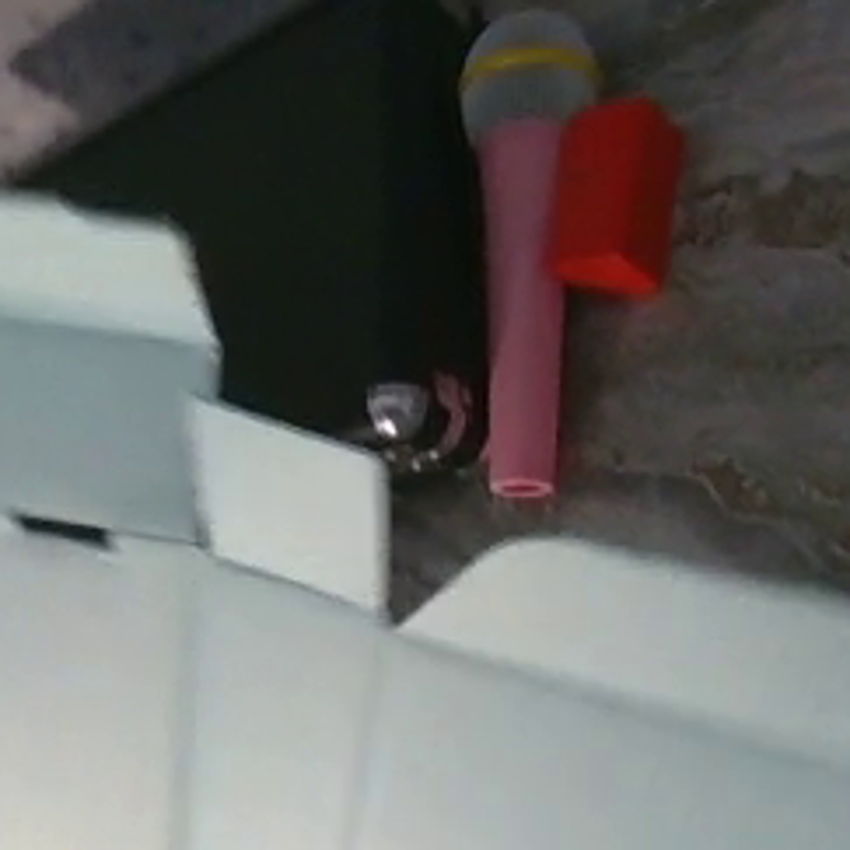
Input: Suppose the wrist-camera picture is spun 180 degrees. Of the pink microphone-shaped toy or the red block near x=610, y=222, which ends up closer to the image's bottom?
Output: the pink microphone-shaped toy
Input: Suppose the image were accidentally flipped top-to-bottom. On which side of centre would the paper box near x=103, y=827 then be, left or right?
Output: left
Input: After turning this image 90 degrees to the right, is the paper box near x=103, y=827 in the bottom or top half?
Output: top
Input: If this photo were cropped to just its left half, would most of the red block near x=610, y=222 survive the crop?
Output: no
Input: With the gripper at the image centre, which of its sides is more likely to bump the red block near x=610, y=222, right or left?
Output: right
